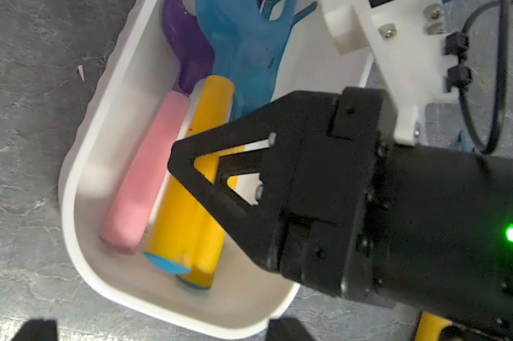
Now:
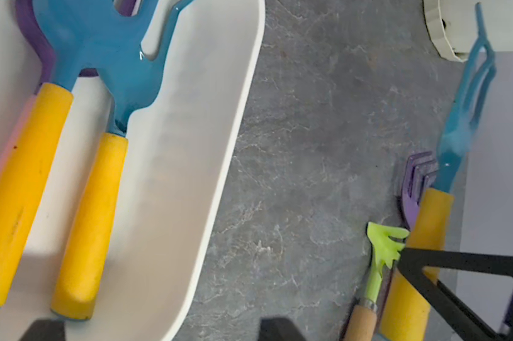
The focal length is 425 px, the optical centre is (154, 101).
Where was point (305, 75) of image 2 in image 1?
hidden
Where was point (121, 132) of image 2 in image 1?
hidden
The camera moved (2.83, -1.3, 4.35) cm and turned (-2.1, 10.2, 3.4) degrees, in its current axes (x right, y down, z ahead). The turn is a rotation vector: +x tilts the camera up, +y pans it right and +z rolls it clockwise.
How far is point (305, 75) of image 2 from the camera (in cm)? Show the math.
Same point in image 1: hidden, so can't triangulate
Depth by eye ≈ 40.5 cm
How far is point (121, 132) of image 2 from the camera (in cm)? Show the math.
Same point in image 1: hidden, so can't triangulate
Depth by eye ≈ 27.0 cm
